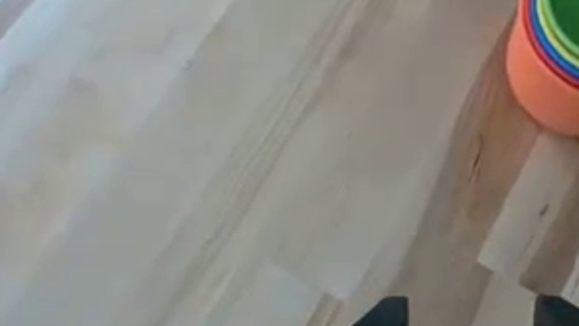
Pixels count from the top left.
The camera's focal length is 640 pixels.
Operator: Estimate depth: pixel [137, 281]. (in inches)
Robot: That's 12.3 inches.
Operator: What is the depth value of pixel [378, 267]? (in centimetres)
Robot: The depth is 30.2 centimetres.
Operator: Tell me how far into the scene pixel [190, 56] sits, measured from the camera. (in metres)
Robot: Close to 0.355 metres.
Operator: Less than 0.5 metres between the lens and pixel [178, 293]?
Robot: Yes
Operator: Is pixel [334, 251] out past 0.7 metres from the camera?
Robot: No
